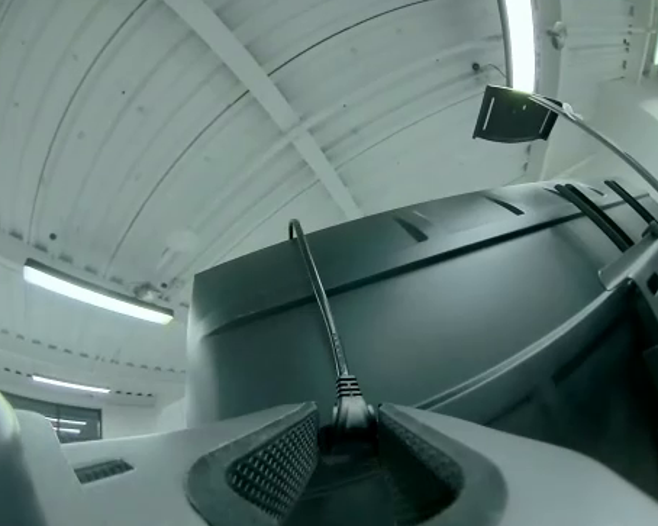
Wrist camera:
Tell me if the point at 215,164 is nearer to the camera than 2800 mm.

yep

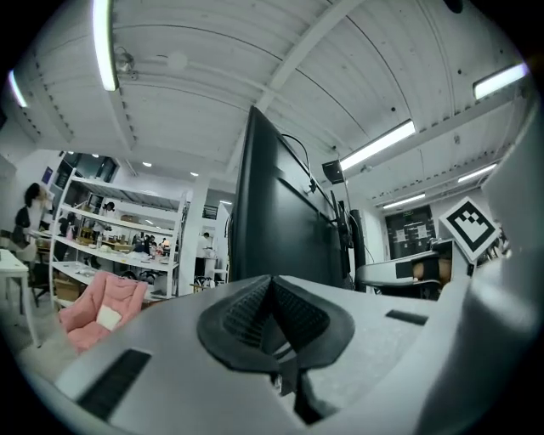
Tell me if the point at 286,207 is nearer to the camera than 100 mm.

nope

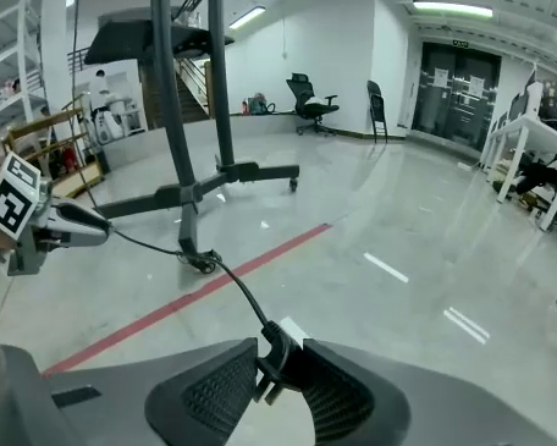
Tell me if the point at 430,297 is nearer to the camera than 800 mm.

yep

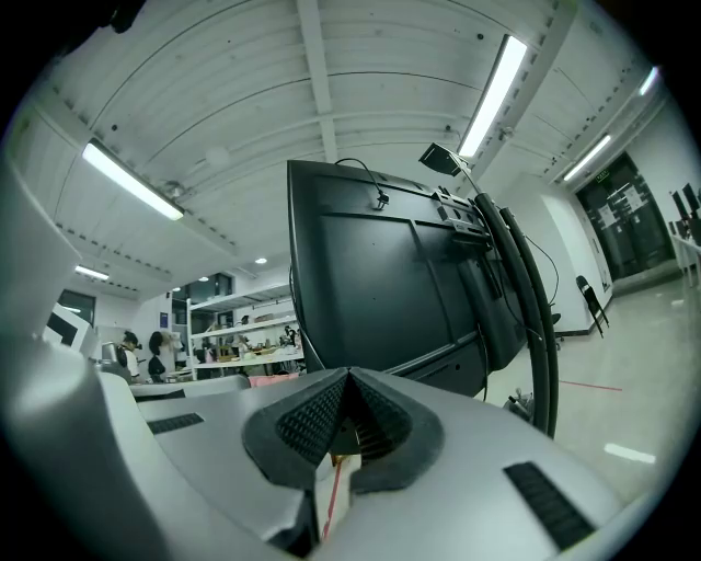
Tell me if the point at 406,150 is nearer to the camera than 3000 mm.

yep

